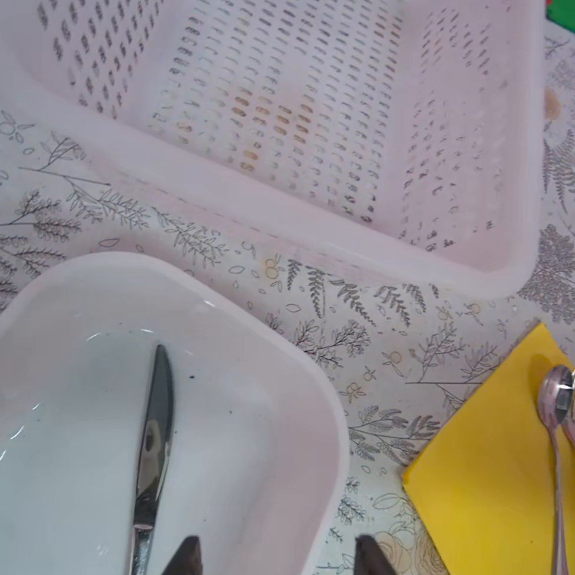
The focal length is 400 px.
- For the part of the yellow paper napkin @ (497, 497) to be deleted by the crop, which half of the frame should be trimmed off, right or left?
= right
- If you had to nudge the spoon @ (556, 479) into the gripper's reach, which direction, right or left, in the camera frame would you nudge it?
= left
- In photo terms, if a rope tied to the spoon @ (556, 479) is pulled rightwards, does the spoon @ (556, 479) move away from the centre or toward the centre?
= away from the centre
